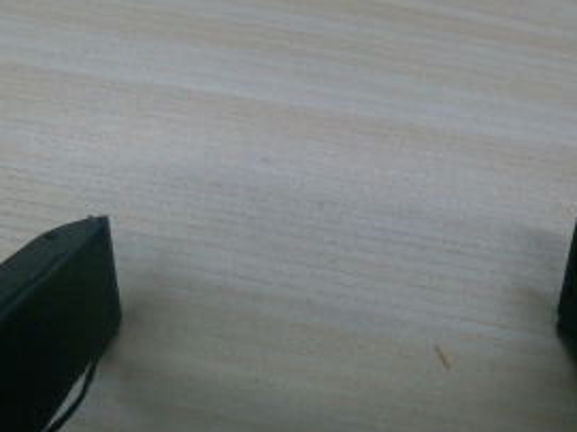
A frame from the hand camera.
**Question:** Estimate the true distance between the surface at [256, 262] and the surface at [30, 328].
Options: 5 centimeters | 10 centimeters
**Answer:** 5 centimeters

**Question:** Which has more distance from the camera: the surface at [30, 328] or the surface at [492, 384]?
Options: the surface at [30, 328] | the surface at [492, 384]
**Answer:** the surface at [492, 384]

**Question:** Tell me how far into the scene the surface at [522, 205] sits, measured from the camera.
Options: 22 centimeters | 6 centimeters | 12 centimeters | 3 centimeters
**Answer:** 12 centimeters

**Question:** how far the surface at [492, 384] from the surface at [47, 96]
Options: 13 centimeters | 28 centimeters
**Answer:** 13 centimeters

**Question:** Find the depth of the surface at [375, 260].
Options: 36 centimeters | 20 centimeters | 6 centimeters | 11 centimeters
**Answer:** 11 centimeters

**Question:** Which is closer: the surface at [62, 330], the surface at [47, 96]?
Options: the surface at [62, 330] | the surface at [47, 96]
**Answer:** the surface at [62, 330]

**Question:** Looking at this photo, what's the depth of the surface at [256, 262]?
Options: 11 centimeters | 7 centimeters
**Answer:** 11 centimeters

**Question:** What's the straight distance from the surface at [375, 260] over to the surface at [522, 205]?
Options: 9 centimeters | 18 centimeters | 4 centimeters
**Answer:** 4 centimeters

